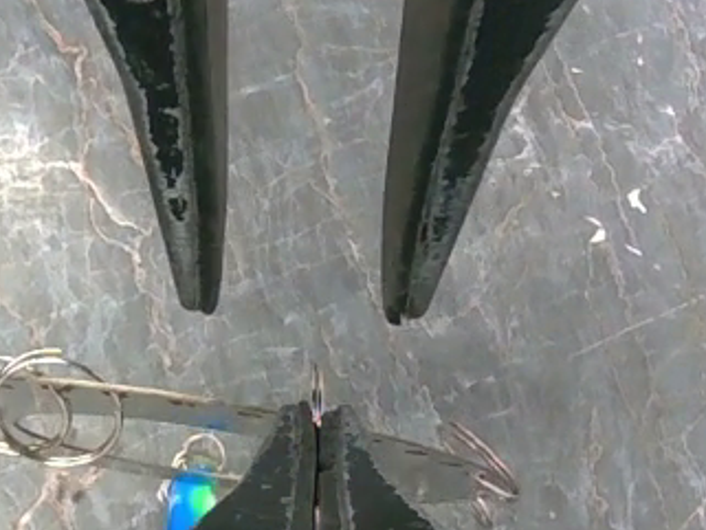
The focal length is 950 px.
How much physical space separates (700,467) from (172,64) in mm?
376

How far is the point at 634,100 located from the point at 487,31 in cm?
36.3

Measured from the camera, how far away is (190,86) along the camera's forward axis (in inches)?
3.93

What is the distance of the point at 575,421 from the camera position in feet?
1.329

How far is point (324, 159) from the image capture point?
0.400m

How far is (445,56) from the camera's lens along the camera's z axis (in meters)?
0.098

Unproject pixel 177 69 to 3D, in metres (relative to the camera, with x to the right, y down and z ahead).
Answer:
(-0.018, -0.020, 0.098)

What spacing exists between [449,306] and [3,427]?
185mm

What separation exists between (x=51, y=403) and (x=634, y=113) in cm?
28.1

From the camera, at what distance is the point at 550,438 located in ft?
1.317

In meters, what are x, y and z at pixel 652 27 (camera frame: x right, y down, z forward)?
(0.137, -0.108, 0.444)

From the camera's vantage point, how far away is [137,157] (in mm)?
384

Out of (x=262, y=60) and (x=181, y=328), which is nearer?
(x=181, y=328)

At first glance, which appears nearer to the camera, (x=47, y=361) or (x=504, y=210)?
(x=47, y=361)

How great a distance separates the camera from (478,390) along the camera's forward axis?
1.307 feet

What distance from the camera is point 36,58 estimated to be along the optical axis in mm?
382

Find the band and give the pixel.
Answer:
(185, 509)
